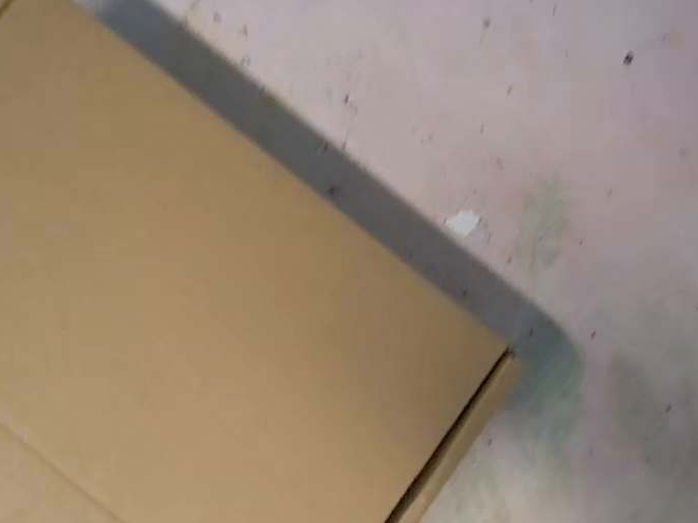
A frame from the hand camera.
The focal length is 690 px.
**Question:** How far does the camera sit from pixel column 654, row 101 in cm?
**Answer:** 27.9

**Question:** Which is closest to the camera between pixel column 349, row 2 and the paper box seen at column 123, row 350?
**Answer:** paper box seen at column 123, row 350

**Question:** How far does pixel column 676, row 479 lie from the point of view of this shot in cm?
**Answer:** 25.0

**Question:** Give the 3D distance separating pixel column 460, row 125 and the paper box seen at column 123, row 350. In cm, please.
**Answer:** 14.9

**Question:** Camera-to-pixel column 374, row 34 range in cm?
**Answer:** 28.5

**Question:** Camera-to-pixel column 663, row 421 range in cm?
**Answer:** 25.4

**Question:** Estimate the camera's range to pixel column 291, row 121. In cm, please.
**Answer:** 27.8

